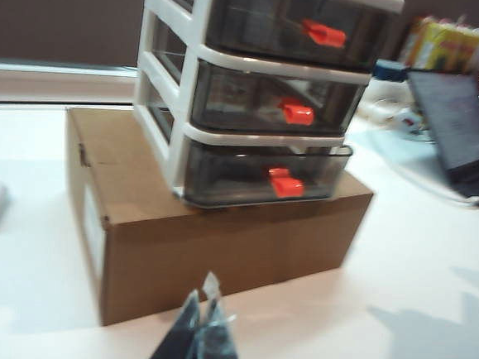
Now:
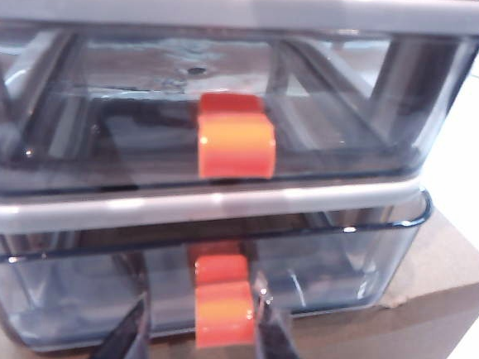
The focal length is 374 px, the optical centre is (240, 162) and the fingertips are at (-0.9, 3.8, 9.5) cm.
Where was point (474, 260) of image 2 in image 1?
[361, 186]
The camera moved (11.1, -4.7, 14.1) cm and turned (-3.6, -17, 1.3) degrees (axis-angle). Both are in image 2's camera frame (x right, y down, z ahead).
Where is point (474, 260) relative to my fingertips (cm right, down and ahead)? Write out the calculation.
Same point in image 1: (361, 186)
Lens distortion: small
Without the rotation = (361, 186) rotated by (3.6, 17, -1.3) degrees = (501, 160)
Parallax in y = 160 - 260 = -100 px
Pixels from centre = 160 - 162 = -2 px
Depth = (focal length * move down - pixels from centre * move ahead) / parallax = (374 * (-4.7) - (-2) * 14.1) / (-100) = (-1757.8 - (-28.2)) / (-100) = -1729.6 / (-100) = 17.3 cm
Right of the camera = (x - centre x) * depth / focal length = (474 - 240) * 17.3 / 374 = 10.8 cm
Down from the camera = (y - centre y) * depth / focal length = (260 - 162) * 17.3 / 374 = 4.5 cm
From the fingertips = (right, down, depth) - fingertips = (10.8, 4.5, 17.3) - (-0.9, 3.8, 9.5) = (11.7, 0.7, 7.8) cm
Would closing now pinch that exact spot? no
